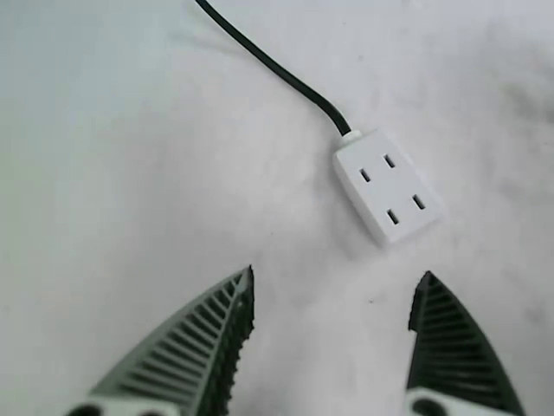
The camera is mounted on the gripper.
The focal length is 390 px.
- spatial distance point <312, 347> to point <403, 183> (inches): 3.2
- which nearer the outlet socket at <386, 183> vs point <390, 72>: outlet socket at <386, 183>
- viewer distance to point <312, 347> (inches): 6.6
